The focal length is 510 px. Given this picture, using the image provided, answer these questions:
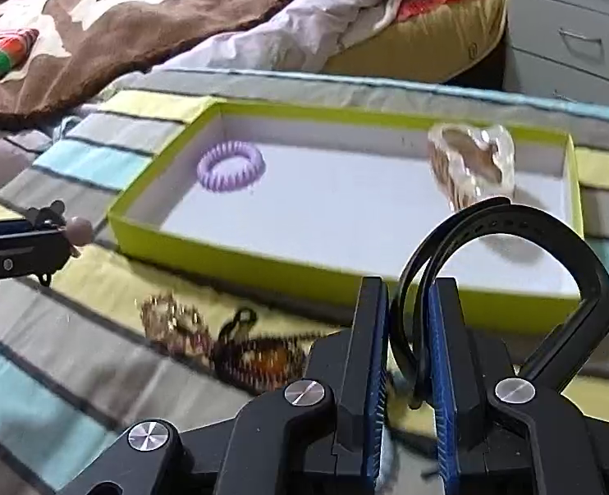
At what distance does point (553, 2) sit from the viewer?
2.813 feet

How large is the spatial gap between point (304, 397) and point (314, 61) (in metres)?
0.77

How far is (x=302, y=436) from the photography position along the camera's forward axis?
77 mm

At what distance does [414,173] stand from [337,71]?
1.923 ft

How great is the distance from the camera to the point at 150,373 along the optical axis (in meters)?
0.26

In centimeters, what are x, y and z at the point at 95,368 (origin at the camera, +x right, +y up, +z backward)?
(-11.8, -7.0, -26.0)

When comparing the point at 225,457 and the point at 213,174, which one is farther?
the point at 213,174

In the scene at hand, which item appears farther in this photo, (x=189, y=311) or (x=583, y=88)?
(x=583, y=88)

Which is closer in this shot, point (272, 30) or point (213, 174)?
point (213, 174)

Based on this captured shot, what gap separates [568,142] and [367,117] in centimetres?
14.5

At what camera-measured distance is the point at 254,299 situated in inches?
11.14

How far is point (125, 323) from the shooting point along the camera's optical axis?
281 mm

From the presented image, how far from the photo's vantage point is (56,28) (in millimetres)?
953

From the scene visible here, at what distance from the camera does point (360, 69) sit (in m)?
0.89

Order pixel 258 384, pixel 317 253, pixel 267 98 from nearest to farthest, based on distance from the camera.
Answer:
pixel 258 384, pixel 317 253, pixel 267 98

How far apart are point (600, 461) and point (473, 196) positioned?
0.22 metres

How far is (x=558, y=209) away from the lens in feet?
0.96

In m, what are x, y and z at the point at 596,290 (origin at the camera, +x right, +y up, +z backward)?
(0.074, -0.013, -0.115)

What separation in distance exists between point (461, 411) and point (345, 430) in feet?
0.06

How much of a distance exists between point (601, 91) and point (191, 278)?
959 millimetres

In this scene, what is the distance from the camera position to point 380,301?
4.32 inches

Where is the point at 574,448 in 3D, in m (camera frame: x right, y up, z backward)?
(0.037, -0.031, -0.062)

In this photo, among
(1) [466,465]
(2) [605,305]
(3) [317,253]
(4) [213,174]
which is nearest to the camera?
(1) [466,465]
